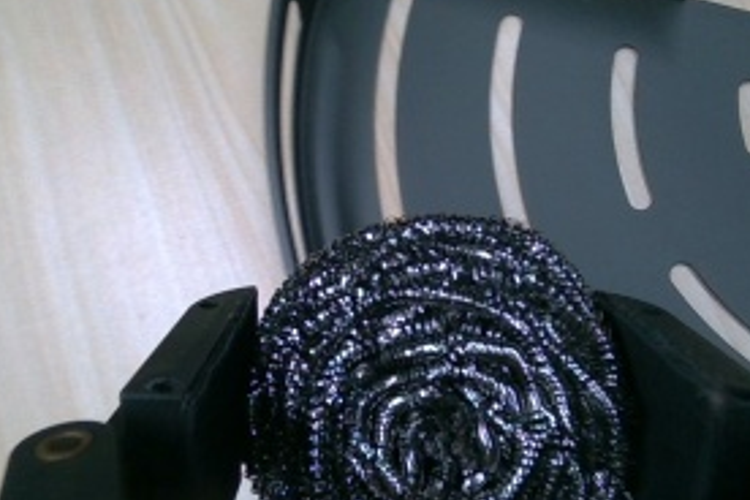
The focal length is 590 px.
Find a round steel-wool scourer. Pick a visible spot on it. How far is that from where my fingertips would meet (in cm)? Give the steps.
Where the fingertips would meet: pixel (409, 330), depth ≈ 11.2 cm
Round steel-wool scourer: pixel (438, 463), depth ≈ 7.1 cm
Forward = object depth - fingertip depth = 7.1 - 11.2 = -4.1 cm
Right of the fingertips ≈ 0.0 cm
Down from the fingertips ≈ 1.3 cm
Straight-line distance = sqrt(forward^2 + right^2 + down^2) = sqrt((-4.1)^2 + 0.0^2 + 1.3^2) = 4.3 cm
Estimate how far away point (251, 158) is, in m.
0.213
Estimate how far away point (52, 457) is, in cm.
6.4
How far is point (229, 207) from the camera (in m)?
0.212
